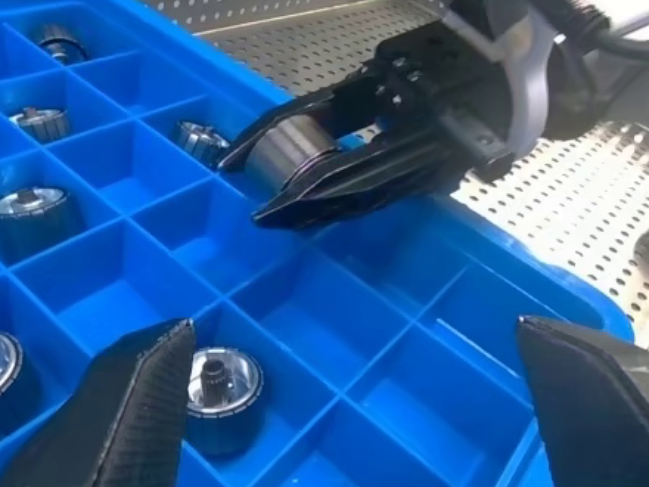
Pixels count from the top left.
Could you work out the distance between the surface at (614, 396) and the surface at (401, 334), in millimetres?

about 161 mm

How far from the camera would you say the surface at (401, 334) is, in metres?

about 0.233 m

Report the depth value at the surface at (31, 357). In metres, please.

about 0.206 m

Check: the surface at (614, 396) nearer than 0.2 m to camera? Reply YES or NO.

YES

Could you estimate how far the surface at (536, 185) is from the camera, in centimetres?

about 46.1 cm

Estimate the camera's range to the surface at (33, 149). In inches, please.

about 10.1 in

